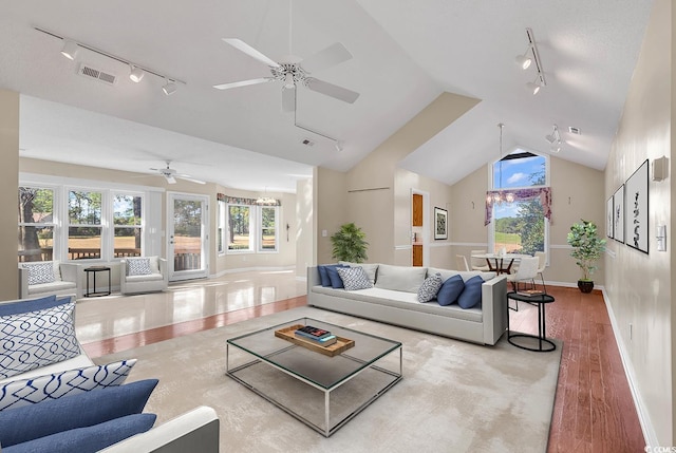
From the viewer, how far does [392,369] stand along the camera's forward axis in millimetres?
2885

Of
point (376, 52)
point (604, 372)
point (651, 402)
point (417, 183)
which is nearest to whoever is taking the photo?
point (651, 402)

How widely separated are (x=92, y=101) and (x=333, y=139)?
3.61m

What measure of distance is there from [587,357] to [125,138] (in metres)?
6.60

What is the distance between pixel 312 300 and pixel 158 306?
2606 mm

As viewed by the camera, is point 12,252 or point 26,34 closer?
point 26,34

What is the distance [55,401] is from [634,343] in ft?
12.2

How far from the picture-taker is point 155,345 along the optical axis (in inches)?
137

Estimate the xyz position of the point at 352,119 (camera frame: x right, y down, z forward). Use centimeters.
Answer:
(25, -190, 560)

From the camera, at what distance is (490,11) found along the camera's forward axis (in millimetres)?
2510

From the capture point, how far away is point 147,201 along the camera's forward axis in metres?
7.38

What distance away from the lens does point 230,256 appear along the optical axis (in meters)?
9.33

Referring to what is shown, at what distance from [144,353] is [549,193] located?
826 centimetres

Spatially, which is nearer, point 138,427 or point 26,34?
point 138,427

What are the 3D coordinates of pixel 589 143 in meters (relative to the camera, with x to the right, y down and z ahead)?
(4.00, -1.32, 5.00)

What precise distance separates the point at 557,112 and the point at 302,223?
19.3ft

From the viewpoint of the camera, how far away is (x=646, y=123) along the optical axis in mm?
2117

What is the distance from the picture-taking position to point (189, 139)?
4977 millimetres

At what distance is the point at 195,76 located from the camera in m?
3.81

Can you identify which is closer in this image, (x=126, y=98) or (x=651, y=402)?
(x=651, y=402)

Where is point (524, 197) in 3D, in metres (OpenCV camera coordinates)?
(4.52, -0.69, 7.64)

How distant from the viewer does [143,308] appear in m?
5.18

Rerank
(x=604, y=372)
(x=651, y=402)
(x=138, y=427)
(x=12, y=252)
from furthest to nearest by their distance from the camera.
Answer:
(x=12, y=252), (x=604, y=372), (x=651, y=402), (x=138, y=427)
